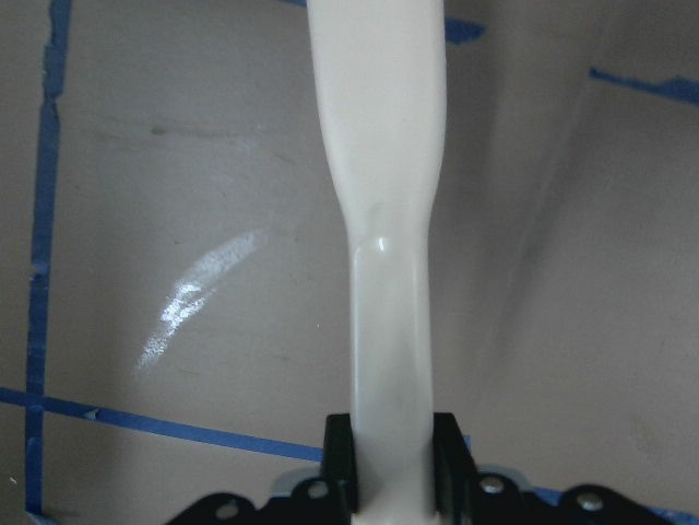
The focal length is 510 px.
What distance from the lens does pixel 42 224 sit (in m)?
0.240

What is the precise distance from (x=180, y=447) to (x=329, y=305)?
0.391 ft

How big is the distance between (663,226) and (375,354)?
0.181 m

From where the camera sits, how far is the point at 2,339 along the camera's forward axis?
0.259 metres

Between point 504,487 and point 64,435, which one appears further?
point 64,435

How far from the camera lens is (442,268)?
24.9cm

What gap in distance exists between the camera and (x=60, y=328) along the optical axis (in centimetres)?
25.8

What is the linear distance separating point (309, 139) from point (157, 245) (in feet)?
0.293

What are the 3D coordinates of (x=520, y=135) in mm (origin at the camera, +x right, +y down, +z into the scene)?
(76, -57, 229)

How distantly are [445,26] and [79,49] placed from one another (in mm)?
156

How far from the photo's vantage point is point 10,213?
0.782ft

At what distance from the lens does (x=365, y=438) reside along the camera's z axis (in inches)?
5.56

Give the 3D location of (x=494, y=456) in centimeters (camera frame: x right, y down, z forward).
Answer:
(8.0, 10.9, 28.6)

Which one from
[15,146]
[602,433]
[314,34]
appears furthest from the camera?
[602,433]

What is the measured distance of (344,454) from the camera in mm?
132

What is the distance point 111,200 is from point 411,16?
0.166m

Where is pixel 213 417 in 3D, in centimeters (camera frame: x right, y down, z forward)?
(-7.5, 8.4, 27.6)

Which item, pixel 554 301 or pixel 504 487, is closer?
pixel 504 487

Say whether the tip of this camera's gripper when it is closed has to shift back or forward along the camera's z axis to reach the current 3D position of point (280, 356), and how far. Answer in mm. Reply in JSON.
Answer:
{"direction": "forward", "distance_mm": 104}

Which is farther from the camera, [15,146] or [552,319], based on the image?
[552,319]

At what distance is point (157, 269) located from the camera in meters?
0.248

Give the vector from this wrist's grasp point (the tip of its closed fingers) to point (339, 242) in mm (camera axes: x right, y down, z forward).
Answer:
(-18, -68, 84)

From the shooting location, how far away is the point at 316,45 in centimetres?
14.3

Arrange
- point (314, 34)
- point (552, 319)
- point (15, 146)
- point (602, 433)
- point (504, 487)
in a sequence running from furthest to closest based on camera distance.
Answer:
point (602, 433)
point (552, 319)
point (15, 146)
point (314, 34)
point (504, 487)

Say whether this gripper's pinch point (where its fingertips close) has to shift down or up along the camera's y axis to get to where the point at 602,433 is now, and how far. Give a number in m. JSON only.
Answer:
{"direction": "down", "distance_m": 0.037}

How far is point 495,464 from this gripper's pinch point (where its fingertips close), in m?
0.154

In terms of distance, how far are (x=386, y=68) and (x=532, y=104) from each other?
0.112 m
